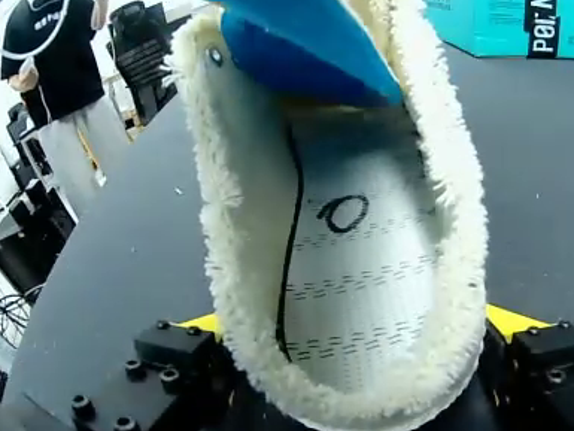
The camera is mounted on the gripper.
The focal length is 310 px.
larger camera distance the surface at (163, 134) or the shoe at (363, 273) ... The surface at (163, 134)
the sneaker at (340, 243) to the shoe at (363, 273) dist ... 0.6 in
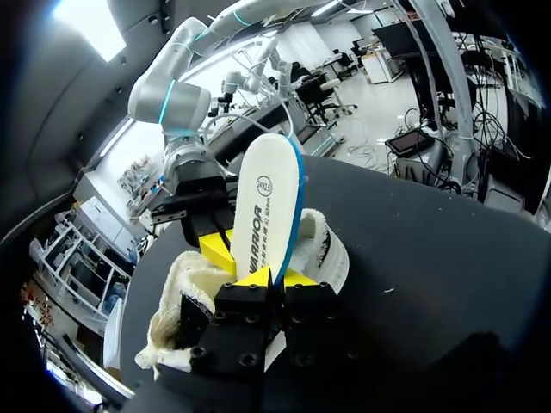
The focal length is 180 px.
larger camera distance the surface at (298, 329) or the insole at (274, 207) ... The insole at (274, 207)
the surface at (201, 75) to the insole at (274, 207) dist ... 197.9 in
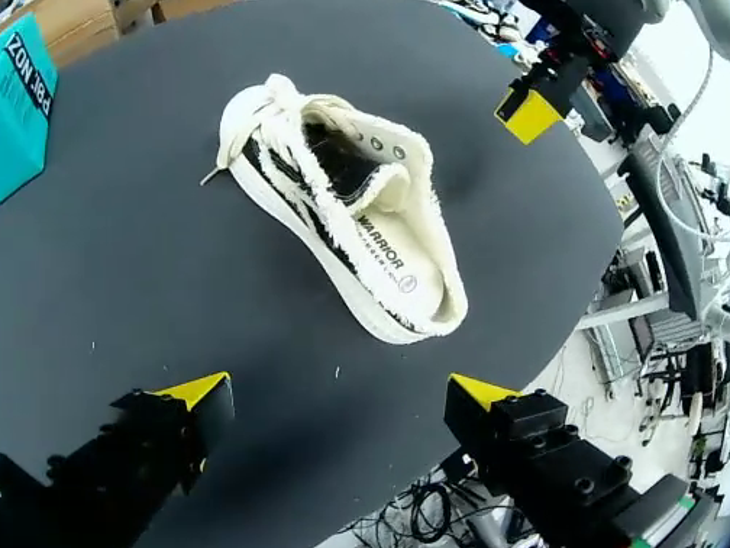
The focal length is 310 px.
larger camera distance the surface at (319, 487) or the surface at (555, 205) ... The surface at (555, 205)
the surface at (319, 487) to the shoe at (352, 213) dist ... 7.9 in
